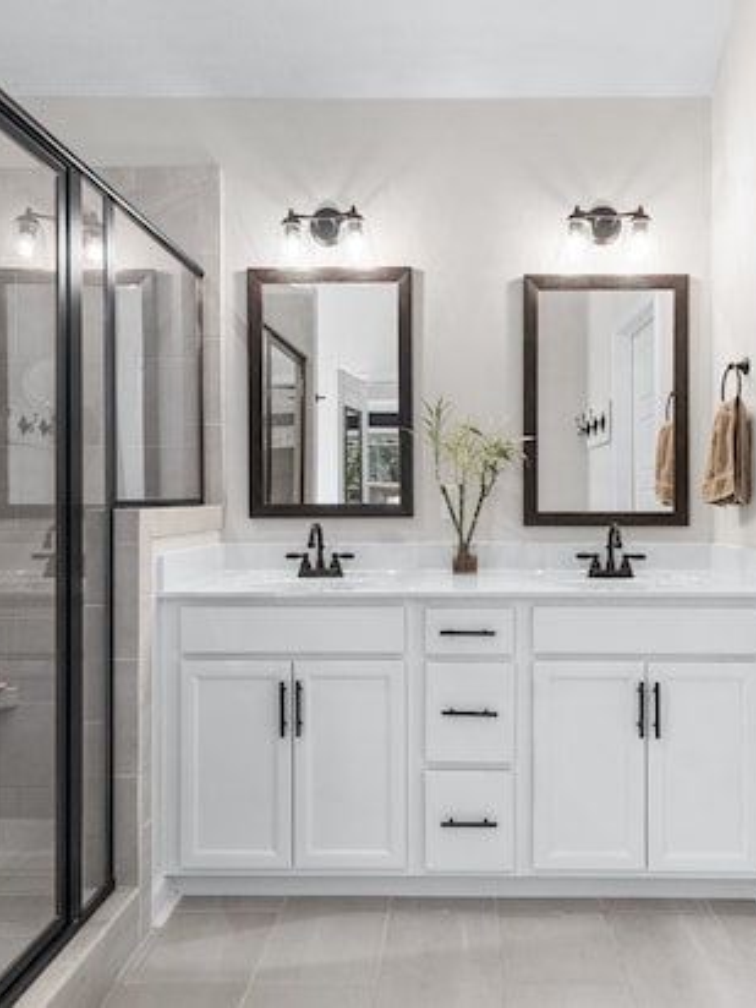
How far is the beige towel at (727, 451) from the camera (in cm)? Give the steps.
Edges: (729, 399), (726, 505)
Real size ≈ 31.3 cm
Apparent size = √((729 − 726)² + (505 − 399)²) = 106 px
Focal length ≈ 1020 px
Depth = focal length × real size / apparent size = 1020 × 31.3 / 106 = 301.2 cm
